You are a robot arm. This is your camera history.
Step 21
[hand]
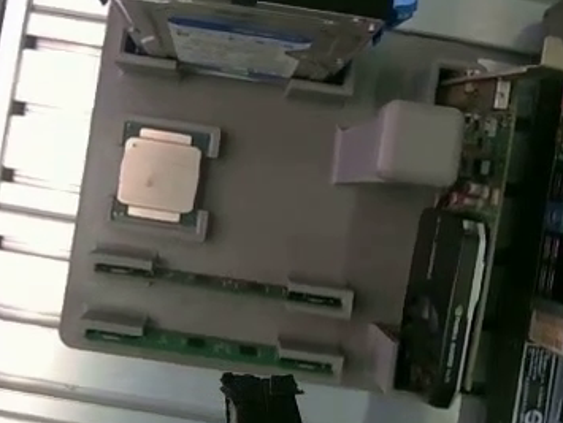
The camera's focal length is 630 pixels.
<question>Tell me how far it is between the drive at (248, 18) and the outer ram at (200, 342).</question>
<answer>7.7 inches</answer>
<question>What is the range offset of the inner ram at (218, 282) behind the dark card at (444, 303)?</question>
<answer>2.1 inches</answer>
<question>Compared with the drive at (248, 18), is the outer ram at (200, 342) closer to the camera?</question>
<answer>No</answer>
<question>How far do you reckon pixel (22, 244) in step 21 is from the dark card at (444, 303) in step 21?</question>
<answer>9.3 inches</answer>
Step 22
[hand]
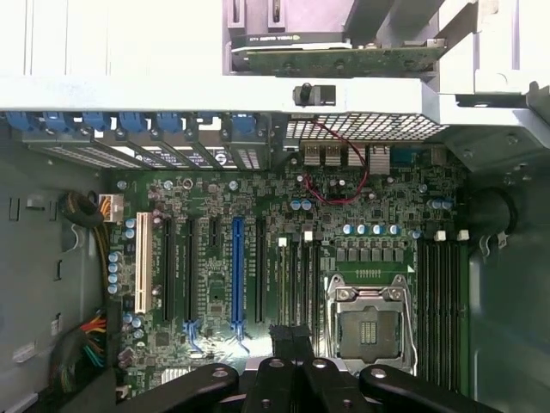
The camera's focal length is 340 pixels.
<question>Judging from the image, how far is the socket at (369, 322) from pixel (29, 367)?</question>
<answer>10.1 inches</answer>
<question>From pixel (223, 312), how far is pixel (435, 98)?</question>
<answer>9.3 inches</answer>
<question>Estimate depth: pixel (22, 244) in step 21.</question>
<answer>14.2 inches</answer>
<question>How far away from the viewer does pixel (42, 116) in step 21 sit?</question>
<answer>14.0 inches</answer>
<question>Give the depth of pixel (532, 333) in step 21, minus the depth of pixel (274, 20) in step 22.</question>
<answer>2.4 inches</answer>
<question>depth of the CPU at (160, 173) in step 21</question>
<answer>13.4 inches</answer>
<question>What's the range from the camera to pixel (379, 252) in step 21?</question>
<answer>14.5 inches</answer>
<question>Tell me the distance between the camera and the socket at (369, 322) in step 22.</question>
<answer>11.8 inches</answer>
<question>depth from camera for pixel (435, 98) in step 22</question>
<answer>6.5 inches</answer>
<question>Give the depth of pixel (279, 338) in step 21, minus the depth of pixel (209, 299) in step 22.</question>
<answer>2.4 inches</answer>
